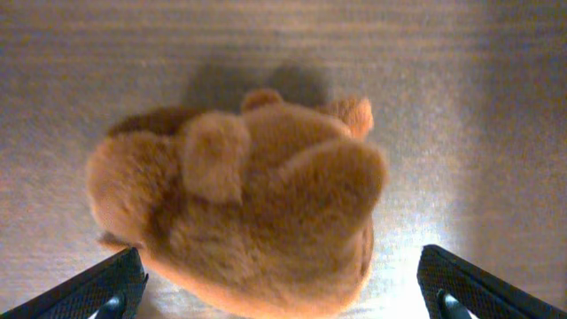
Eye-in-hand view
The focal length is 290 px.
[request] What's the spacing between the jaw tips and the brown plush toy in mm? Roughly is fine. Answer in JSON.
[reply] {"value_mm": 27}
